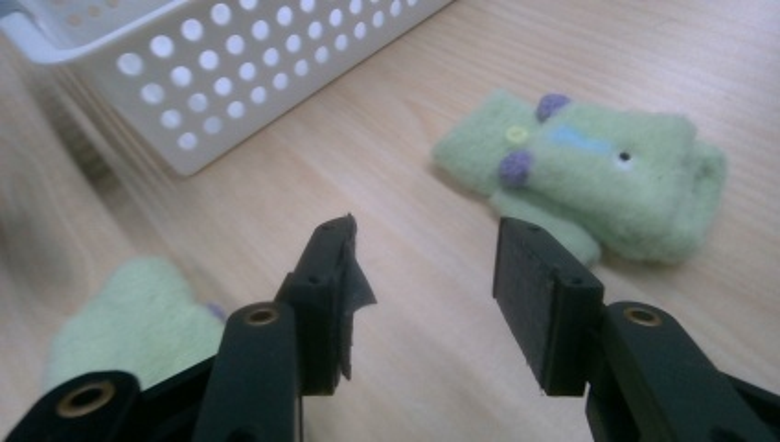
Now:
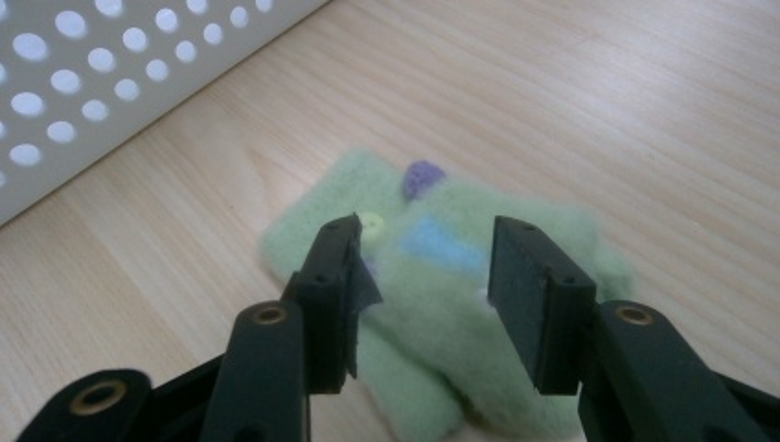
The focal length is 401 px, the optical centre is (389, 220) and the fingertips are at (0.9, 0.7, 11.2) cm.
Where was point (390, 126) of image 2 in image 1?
[513, 83]
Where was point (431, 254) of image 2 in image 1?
[571, 144]
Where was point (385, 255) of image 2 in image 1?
[535, 148]
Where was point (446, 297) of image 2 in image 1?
[589, 164]
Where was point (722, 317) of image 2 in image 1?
out of view
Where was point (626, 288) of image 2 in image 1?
[722, 167]
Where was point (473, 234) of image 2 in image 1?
[600, 134]
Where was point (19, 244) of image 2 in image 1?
[243, 161]
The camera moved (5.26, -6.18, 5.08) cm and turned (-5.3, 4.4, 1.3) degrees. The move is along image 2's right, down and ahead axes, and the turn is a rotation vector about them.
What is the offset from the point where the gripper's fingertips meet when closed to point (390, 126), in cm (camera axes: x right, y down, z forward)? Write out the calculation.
In image 1: (513, 83)
Lens distortion: small
Without the rotation = (513, 83) rotated by (5.3, -4.4, -1.3) degrees = (480, 41)
Shift in x = 480 - 390 = 90 px
Pixels from centre = 480 - 389 = 91 px
Depth = (focal length × move right - pixels from centre × move ahead) / shift = (401 × 5.26 - 91 × 5.08) / 90 = (2109.26 - 462.28) / 90 = 1646.98 / 90 = 18.3 cm
Right of the camera = (x - centre x) × depth / focal length = (390 - 389) × 18.3 / 401 = 0.0 cm
Down from the camera = (y - centre y) × depth / focal length = (126 - 220) × 18.3 / 401 = -4.3 cm
Offset = (right, down, depth) - fingertips = (0.0, -4.3, 18.3) - (0.9, 0.7, 11.2) = (-0.9, -5.0, 7.1) cm
Between the fingers? no
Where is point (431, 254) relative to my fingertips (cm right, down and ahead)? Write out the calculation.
In image 1: (571, 144)
Lens distortion: small
Without the rotation = (571, 144) rotated by (5.3, -4.4, -1.3) degrees = (536, 104)
Shift in y = 104 - 254 = -150 px
Pixels from centre = 104 - 220 = -116 px
Depth = (focal length × move down - pixels from centre × move ahead) / shift = (401 × (-6.18) - (-116) × 5.08) / (-150) = (-2478.18 - (-589.28)) / (-150) = -1888.9 / (-150) = 12.6 cm
Right of the camera = (x - centre x) × depth / focal length = (431 - 389) × 12.6 / 401 = 1.3 cm
Down from the camera = (y - centre y) × depth / focal length = (254 - 220) × 12.6 / 401 = 1.1 cm
Offset = (right, down, depth) - fingertips = (1.3, 1.1, 12.6) - (0.9, 0.7, 11.2) = (0.4, 0.4, 1.4) cm
Between the fingers? maybe
